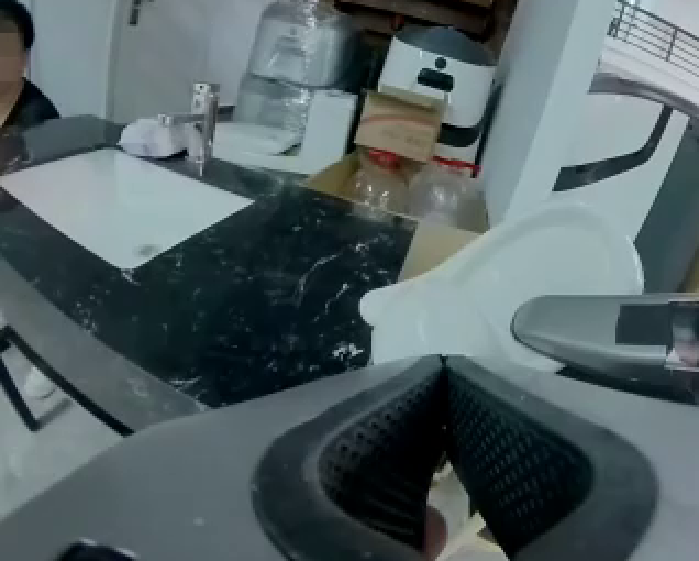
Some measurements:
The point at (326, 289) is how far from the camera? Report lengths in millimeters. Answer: About 436 mm.
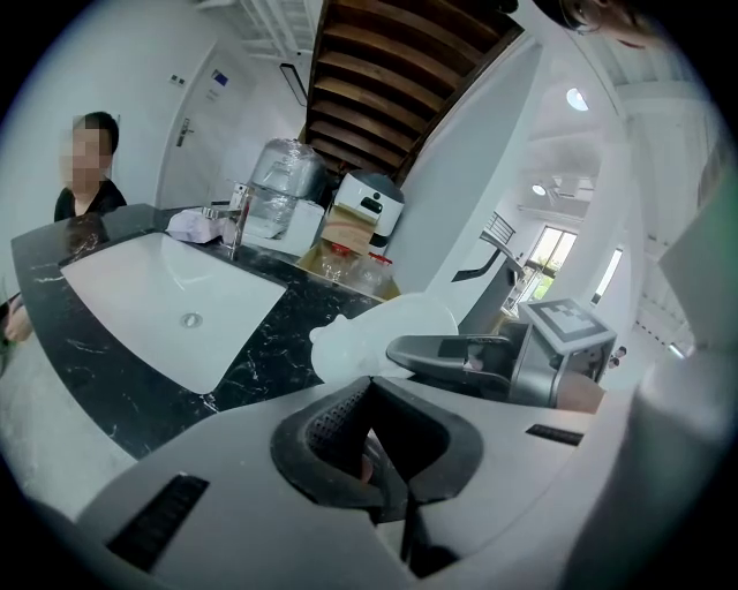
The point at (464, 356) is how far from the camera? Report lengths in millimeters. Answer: About 115 mm.
